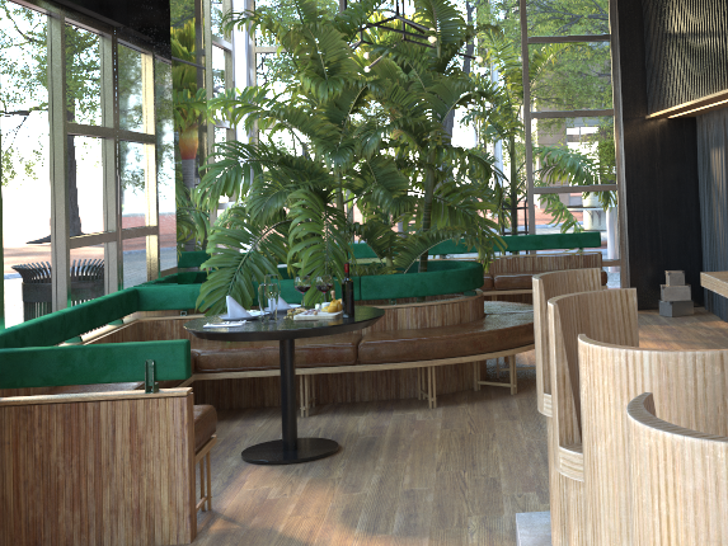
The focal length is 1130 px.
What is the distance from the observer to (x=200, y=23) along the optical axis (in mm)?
8799

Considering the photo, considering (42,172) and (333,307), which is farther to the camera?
(42,172)

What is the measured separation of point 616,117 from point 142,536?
26.4 feet

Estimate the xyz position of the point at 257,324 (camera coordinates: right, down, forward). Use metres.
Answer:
(-0.56, 0.26, 6.29)

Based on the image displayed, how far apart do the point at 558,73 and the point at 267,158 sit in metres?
4.61

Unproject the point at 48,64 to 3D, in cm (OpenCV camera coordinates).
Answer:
(-185, -125, 694)

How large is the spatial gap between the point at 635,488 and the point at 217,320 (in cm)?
501

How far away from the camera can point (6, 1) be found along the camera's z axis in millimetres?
6326

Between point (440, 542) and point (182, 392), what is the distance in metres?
1.26

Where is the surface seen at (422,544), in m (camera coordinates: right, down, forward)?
(0.25, 1.10, 4.82)

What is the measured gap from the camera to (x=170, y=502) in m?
5.10

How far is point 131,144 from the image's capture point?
8.03m

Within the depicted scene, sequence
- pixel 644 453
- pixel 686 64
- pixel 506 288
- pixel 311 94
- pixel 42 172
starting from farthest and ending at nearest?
pixel 506 288
pixel 686 64
pixel 311 94
pixel 42 172
pixel 644 453

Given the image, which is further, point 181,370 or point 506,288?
point 506,288

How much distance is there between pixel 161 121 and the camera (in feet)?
26.3

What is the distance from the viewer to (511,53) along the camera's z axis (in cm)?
1191

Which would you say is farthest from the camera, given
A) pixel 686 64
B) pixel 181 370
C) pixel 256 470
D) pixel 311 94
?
pixel 686 64

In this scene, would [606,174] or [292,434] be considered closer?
[292,434]

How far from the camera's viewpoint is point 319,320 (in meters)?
6.29

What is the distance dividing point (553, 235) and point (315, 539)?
24.0ft

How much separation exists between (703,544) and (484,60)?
1073 cm

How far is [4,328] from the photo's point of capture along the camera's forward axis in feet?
20.3

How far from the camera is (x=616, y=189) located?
11.9 metres
